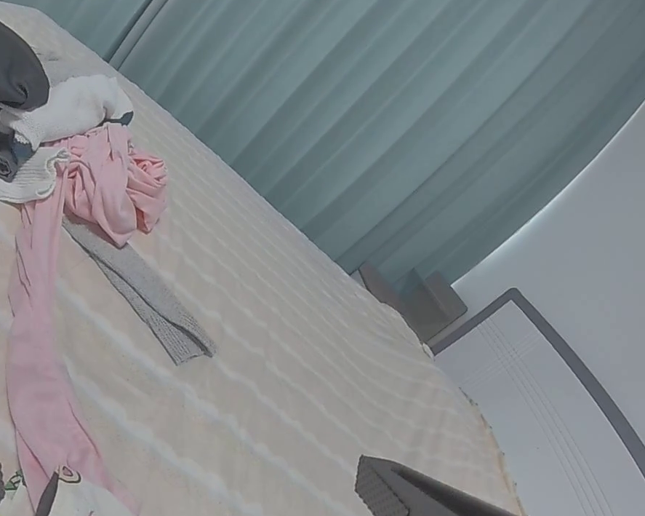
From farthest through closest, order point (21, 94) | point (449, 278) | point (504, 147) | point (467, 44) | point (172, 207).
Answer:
1. point (449, 278)
2. point (504, 147)
3. point (467, 44)
4. point (172, 207)
5. point (21, 94)

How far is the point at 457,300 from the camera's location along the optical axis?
5.559ft

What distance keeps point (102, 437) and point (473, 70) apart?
167.0 centimetres

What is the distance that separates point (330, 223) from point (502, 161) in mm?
813

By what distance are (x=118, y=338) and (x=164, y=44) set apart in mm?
1325

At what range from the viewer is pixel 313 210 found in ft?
5.204

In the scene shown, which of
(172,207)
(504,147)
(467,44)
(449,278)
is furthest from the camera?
(449,278)

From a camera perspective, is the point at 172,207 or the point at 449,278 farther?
the point at 449,278

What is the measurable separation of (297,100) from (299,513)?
4.435ft

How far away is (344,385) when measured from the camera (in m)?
0.700

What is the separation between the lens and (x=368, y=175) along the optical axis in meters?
1.556

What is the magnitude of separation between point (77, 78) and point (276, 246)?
647mm

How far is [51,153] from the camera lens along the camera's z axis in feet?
1.009

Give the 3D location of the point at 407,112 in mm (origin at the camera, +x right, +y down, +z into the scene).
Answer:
(348, -551, 1472)

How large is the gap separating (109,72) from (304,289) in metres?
0.853

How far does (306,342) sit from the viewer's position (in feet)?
2.266

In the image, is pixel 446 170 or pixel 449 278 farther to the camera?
pixel 449 278

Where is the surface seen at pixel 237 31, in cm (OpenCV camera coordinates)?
(-25.7, -83.7, 126.0)

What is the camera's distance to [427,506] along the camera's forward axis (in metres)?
0.071

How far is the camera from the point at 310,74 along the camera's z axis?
53.76 inches

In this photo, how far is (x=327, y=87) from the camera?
1396 millimetres

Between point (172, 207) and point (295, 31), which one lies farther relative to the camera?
point (295, 31)

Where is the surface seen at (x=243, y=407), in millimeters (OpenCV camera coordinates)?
(-83, 171, 407)
